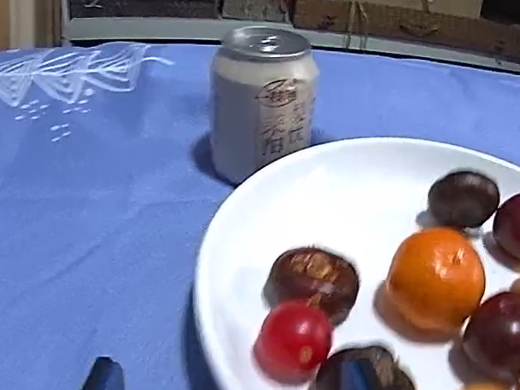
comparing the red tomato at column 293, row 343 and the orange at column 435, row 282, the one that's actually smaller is the red tomato.
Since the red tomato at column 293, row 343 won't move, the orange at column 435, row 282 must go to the left in the image to meet it.
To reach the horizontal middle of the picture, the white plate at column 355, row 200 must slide left.
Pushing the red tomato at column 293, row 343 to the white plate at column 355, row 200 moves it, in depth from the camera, farther
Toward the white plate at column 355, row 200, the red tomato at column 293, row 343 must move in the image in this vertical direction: up.
